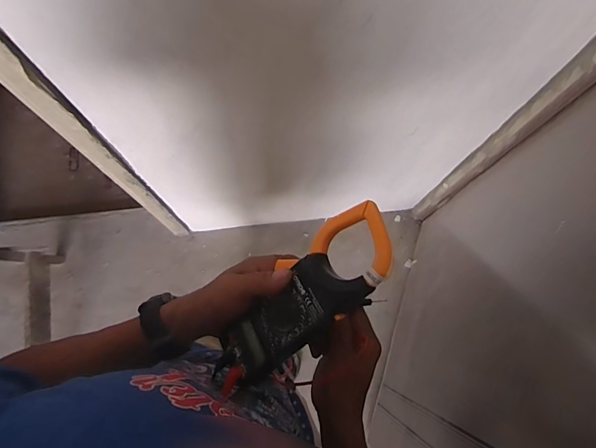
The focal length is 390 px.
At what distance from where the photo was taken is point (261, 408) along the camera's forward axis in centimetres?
45.6

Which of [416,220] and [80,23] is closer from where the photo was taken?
[80,23]

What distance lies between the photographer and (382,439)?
3.852 ft

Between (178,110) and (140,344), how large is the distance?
0.533 m

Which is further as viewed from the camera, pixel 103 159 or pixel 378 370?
pixel 378 370

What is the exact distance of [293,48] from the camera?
0.650m

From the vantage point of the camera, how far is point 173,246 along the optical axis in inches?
64.98

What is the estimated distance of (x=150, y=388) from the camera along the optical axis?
0.313 metres

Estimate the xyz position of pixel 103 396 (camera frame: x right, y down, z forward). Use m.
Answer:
(-0.145, 0.128, 0.288)

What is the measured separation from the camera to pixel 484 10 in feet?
1.966

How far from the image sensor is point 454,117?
36.49 inches

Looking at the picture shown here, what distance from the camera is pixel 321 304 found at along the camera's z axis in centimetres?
36.9

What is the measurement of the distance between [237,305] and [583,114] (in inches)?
31.81

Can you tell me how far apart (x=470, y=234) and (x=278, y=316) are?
87.0 cm

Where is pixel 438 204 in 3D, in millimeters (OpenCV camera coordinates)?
(526, -72, 1456)

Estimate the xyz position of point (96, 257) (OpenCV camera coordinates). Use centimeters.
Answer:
(-85.0, 14.2, 163.9)

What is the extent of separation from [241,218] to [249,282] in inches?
48.10

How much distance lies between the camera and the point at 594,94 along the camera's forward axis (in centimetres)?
75.8

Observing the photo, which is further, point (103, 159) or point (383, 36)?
point (103, 159)

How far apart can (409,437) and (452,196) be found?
2.501ft

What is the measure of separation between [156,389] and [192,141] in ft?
2.336

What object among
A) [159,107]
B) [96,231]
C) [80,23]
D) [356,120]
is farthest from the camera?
[96,231]

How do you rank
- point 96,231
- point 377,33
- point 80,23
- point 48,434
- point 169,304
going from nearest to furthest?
point 48,434, point 169,304, point 80,23, point 377,33, point 96,231
